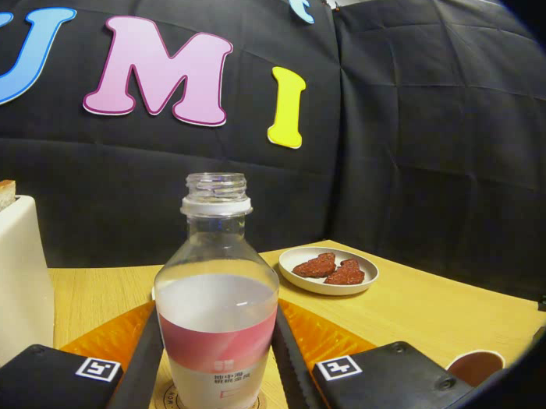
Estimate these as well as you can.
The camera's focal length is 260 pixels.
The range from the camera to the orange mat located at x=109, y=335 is 8.3 cm.
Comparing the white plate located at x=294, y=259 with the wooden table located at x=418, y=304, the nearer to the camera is the wooden table.
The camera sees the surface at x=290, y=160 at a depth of 80.7 cm.
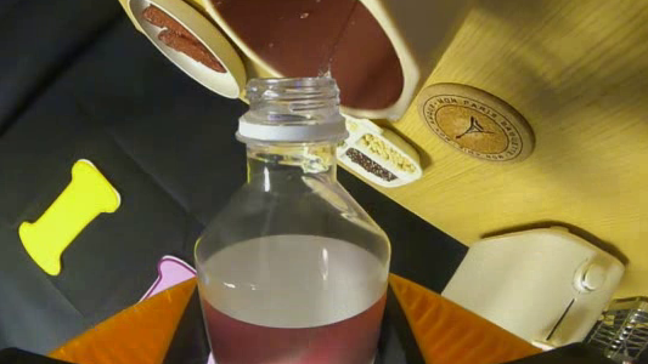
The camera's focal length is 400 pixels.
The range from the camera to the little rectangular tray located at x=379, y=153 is 41.3 cm.
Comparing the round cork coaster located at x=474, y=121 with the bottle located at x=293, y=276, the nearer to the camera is the bottle.
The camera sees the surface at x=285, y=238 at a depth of 10.6 cm.
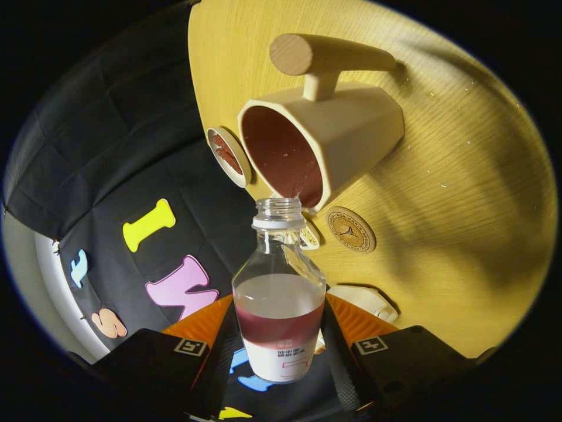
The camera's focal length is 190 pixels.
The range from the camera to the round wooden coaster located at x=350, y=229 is 28.9 cm.
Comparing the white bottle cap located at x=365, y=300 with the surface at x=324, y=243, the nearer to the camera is the white bottle cap located at x=365, y=300.
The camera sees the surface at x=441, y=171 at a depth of 12.3 cm.
